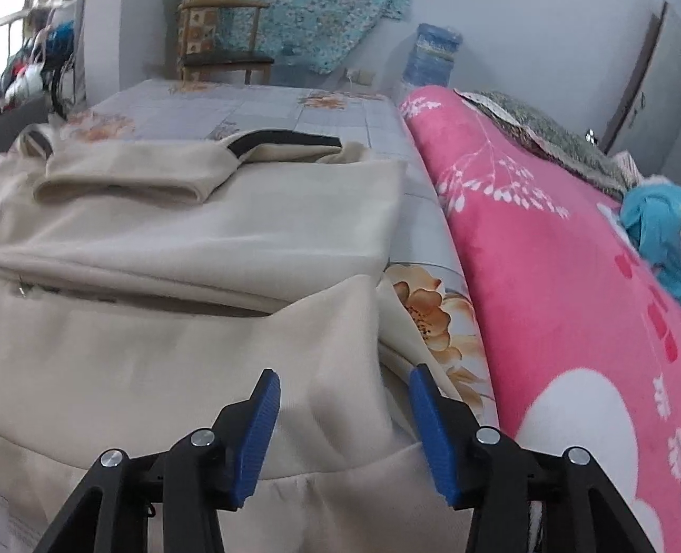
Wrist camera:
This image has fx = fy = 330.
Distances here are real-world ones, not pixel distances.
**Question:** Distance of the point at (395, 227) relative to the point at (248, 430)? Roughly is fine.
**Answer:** 19 cm

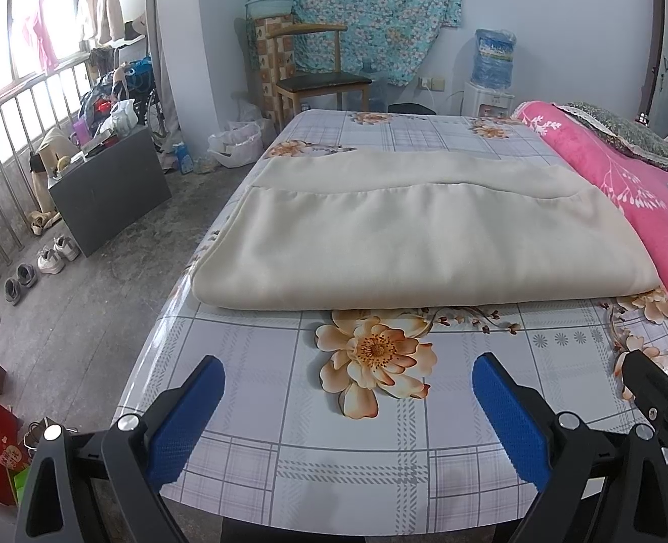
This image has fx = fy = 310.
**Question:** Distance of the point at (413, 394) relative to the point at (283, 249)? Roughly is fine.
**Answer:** 17 cm

